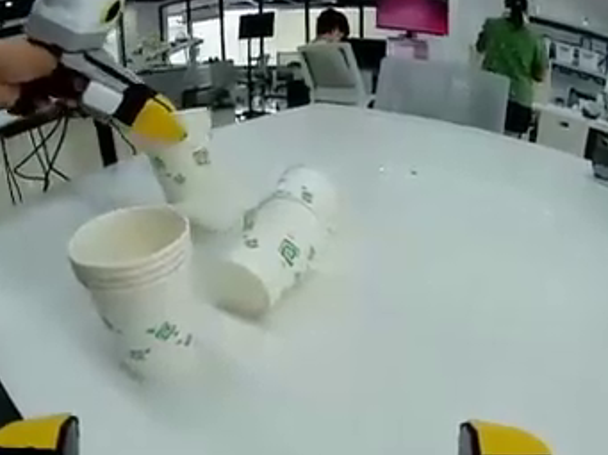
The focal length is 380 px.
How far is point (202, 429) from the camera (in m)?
0.20
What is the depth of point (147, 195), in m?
0.54
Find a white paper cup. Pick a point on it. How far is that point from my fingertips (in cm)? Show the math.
Where the fingertips would meet: at (296, 391), depth ~ 12.8 cm
White paper cup: at (270, 261), depth ~ 27.3 cm
Forward = object depth - fingertip depth = 27.3 - 12.8 = 14.5 cm
Right of the fingertips ~ -0.7 cm
Down from the fingertips ~ -3.9 cm
Distance = sqrt(forward**2 + right**2 + down**2) = sqrt(14.5**2 + (-0.7)**2 + (-3.9)**2) = 15.0 cm
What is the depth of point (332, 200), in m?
0.38
